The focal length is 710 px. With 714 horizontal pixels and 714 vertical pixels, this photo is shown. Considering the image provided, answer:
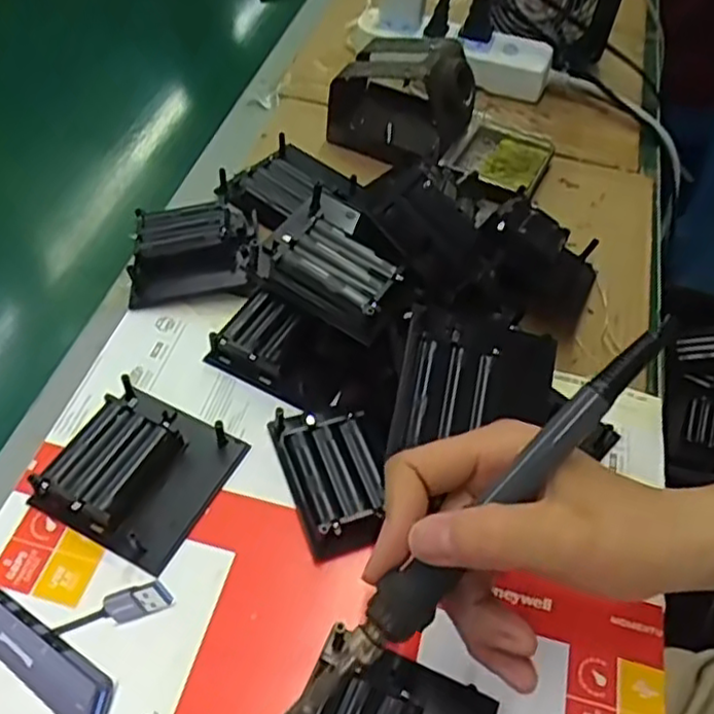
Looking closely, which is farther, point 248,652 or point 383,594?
point 248,652

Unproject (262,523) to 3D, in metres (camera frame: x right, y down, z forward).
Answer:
(-0.046, 0.082, 0.351)

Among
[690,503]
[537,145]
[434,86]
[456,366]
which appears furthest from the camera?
[537,145]

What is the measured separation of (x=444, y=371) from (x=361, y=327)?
0.157ft

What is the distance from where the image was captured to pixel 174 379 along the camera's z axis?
1.317ft

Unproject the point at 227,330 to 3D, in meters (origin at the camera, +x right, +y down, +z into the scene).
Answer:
(-0.073, -0.015, 0.403)

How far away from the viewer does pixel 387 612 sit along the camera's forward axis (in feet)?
0.827

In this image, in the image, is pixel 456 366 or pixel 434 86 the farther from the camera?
pixel 434 86

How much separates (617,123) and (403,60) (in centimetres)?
19.1

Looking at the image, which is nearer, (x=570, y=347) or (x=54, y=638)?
(x=54, y=638)

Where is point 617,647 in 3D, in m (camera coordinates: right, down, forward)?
(0.118, 0.132, 0.323)

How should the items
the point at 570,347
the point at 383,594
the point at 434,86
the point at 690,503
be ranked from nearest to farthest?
the point at 383,594
the point at 690,503
the point at 570,347
the point at 434,86

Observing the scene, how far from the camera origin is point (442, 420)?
1.081ft

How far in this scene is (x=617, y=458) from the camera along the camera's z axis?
388mm

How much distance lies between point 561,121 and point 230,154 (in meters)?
0.280

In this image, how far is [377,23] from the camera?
609mm

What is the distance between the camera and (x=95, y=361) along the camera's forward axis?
40.6 cm

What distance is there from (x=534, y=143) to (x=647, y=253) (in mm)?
121

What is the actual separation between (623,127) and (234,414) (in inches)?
15.93

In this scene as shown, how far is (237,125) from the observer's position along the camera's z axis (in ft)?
1.991

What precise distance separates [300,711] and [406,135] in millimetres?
409

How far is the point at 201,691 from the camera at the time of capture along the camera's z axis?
30.3 centimetres

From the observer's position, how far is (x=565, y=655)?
320mm
